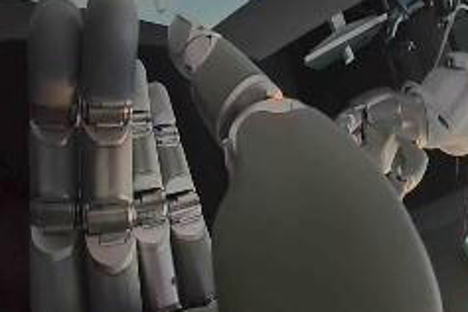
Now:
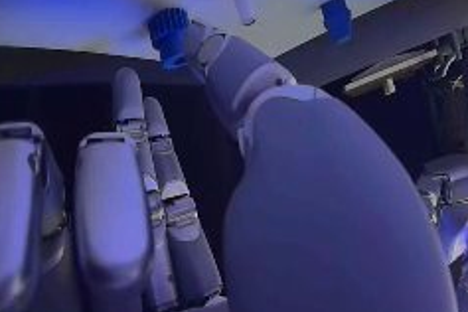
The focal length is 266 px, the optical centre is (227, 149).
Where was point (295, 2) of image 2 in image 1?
out of view
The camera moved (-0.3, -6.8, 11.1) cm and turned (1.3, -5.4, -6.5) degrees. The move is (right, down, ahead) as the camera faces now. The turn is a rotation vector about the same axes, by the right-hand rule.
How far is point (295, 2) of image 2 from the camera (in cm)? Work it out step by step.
Match in image 1: out of view, so can't triangulate
Depth ≈ 16.4 cm
